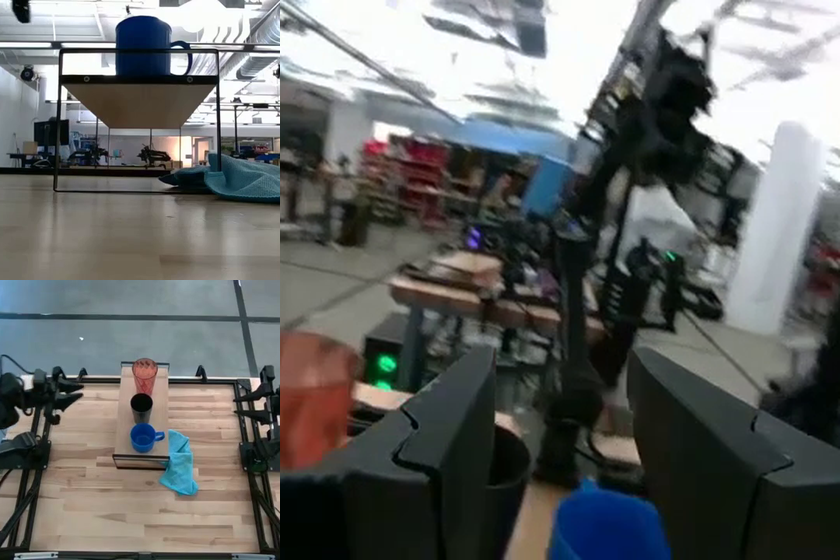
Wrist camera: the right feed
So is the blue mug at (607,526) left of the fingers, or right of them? right
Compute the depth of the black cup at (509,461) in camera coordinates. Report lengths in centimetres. 31.2 cm
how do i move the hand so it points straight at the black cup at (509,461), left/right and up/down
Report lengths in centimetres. 2.0 cm to the left and 15.4 cm down
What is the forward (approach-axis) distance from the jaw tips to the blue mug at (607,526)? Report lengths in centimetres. 16.5 cm
